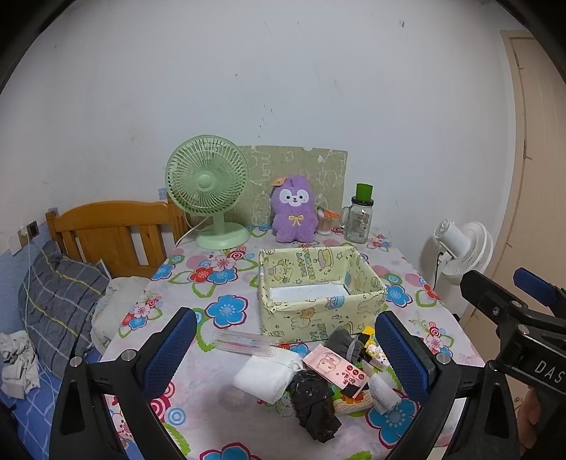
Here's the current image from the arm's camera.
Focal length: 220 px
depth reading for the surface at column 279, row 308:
28.2 cm.
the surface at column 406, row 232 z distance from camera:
83.5 cm.
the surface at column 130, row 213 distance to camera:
69.8 cm.
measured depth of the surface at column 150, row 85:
50.4 cm.
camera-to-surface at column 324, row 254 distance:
43.4 cm.
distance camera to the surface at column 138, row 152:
62.0 cm.
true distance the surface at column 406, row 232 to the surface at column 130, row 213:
115.0 cm.
